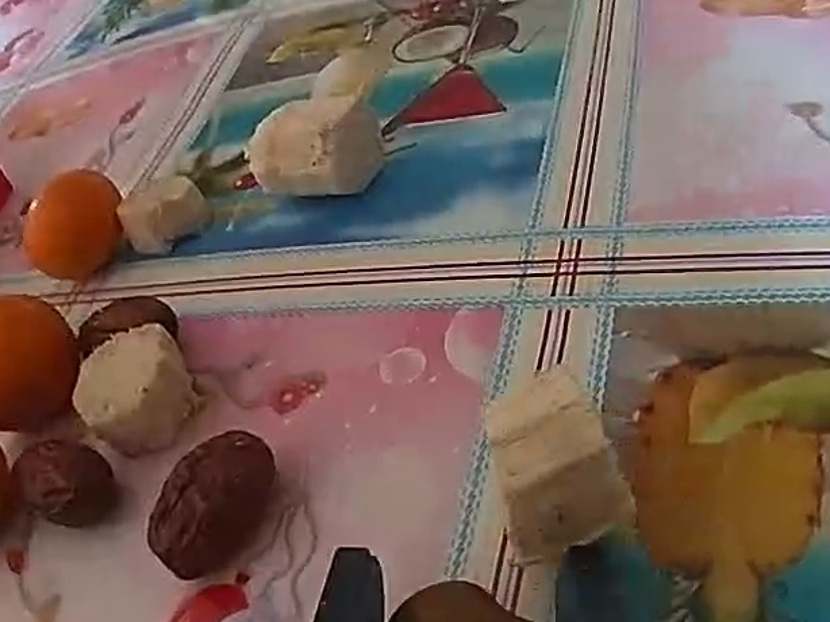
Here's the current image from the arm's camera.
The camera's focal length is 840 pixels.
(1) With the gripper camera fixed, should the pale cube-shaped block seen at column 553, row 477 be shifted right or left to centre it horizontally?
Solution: left
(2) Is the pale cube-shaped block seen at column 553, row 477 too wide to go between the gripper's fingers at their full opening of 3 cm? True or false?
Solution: false
